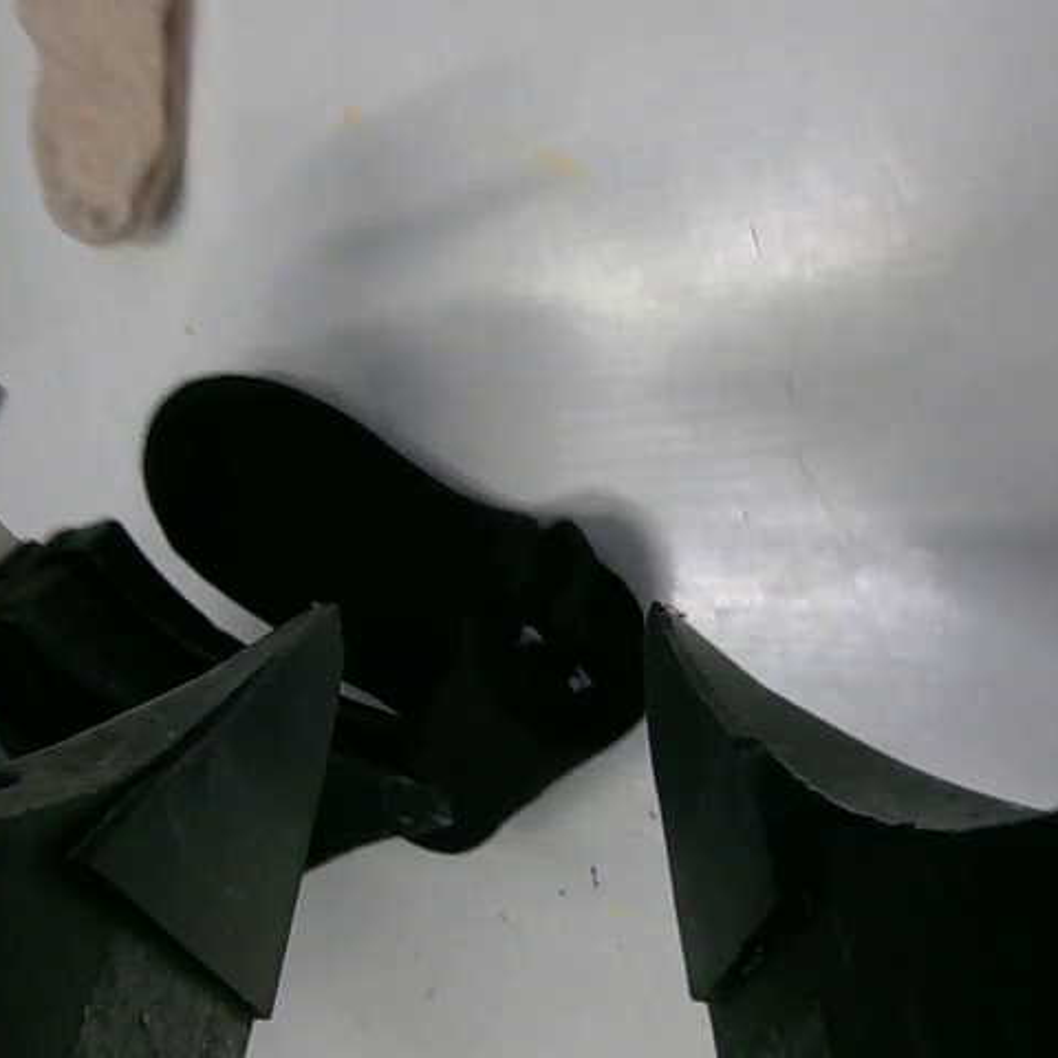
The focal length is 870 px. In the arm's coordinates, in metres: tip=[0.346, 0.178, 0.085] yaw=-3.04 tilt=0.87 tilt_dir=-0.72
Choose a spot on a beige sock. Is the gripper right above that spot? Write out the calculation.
Beige sock: pixel (106, 109)
Spot straight below the gripper: (693, 536)
Gap right in the picture ≈ -0.217 m
Gap up in the picture ≈ 0.113 m
Picture right, in the arm's axes = (cos(yaw), sin(yaw)) = (cos(-3.04), sin(-3.04)) = (-0.995, -0.101)
Picture up, in the arm's axes = (-sin(yaw), cos(yaw)) = (0.101, -0.995)
Move = gap right × picture right + gap up × picture up = -0.217 × (-0.995, -0.101) + 0.113 × (0.101, -0.995) = (0.227, -0.091) m
Goal = tip + move = (0.346, 0.178) + (0.227, -0.091) = (0.573, 0.087) m
Length of the move = √(0.227² + (-0.091)²) = 0.245 m
Lined up (within 0.02 m)? 0.245 ≥ 0.02, so no
